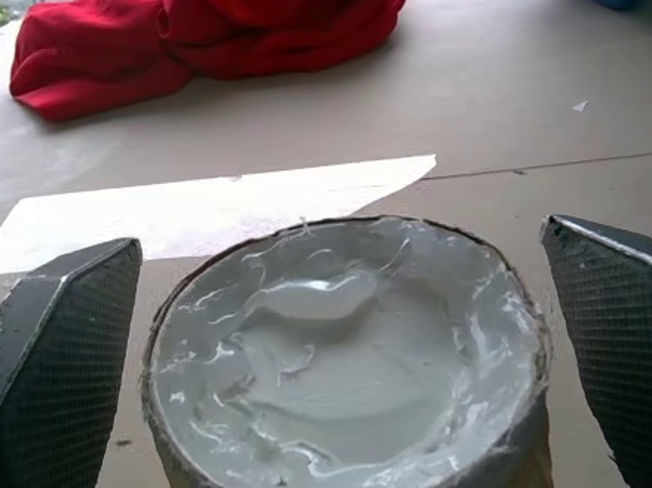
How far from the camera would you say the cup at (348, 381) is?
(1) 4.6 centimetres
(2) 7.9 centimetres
2
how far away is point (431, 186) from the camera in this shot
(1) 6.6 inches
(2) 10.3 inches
2
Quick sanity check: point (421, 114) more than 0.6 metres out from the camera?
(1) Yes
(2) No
2
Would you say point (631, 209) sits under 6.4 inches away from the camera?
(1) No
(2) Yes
1
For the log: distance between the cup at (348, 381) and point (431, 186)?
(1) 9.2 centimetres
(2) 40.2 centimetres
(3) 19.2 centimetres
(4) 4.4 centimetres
3
